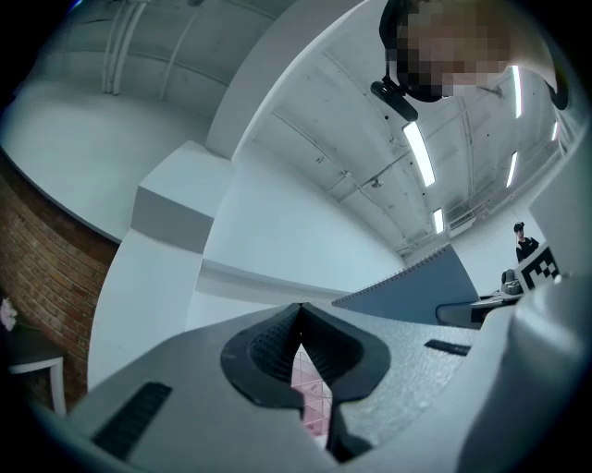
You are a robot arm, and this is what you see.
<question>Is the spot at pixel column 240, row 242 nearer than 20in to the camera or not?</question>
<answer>No</answer>
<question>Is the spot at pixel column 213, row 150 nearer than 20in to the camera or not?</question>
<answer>No</answer>
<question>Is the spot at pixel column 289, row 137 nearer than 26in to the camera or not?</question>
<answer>No</answer>
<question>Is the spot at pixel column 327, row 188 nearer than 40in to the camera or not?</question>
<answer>No</answer>
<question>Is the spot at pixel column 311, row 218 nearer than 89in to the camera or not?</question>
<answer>Yes</answer>
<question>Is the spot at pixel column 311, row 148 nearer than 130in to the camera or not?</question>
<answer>Yes</answer>
